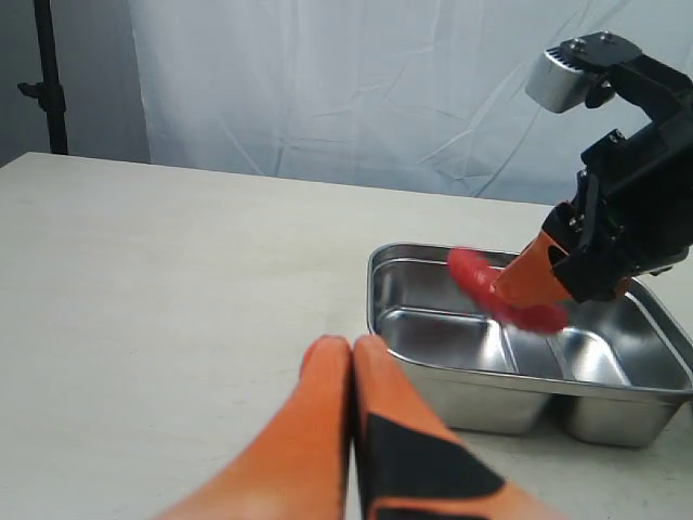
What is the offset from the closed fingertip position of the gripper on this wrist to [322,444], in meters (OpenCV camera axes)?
(-0.005, -0.003, -0.045)

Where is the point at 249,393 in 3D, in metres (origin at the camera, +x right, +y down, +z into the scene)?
(-0.066, 0.108, 0.368)

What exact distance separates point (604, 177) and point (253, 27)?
0.51m

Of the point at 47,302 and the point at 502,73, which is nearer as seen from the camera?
the point at 47,302

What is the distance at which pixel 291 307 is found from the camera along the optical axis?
45.6cm

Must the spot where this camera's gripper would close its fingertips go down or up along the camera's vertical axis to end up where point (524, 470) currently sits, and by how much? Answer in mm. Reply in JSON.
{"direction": "down", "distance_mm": 114}

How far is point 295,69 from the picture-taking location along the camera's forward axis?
0.69m

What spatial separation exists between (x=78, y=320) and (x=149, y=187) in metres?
0.24

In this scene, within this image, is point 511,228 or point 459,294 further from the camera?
point 511,228

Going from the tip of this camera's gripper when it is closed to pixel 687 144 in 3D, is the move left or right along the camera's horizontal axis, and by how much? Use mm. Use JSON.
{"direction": "right", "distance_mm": 163}

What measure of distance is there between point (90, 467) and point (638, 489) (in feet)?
1.08

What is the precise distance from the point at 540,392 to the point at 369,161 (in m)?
0.46

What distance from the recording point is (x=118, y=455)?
316 mm

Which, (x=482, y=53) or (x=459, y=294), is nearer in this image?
(x=459, y=294)

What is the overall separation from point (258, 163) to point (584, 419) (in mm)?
543

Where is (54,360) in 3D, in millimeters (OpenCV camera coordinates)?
(-203, 87, 377)

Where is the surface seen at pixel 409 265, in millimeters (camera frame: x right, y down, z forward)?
(54, 25, 440)

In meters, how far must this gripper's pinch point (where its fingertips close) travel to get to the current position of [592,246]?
0.22

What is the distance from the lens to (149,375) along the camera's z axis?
37.3cm

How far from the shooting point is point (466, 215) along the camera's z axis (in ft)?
2.11

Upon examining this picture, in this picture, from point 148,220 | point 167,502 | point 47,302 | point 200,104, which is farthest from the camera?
point 200,104

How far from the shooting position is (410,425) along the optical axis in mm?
80

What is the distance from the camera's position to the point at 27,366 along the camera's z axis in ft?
1.21

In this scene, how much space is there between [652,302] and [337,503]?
0.41 metres

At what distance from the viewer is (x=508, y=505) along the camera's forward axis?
0.06m

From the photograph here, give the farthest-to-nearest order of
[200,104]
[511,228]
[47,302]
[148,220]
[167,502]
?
[200,104], [511,228], [148,220], [47,302], [167,502]

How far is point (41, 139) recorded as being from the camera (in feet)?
2.54
